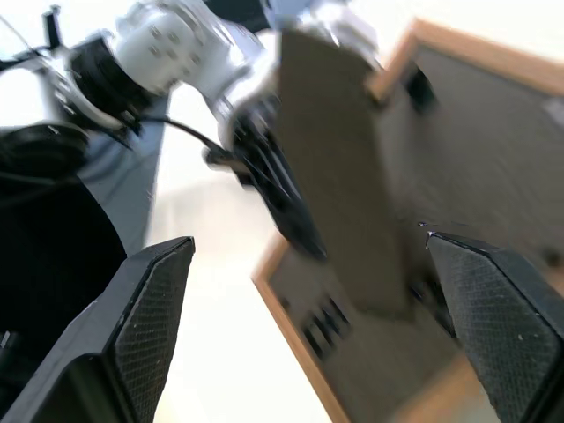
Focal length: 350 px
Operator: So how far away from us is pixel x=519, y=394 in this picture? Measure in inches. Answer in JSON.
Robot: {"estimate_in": 2.5}
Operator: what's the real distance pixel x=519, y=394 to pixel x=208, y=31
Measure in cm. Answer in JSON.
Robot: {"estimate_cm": 24.7}
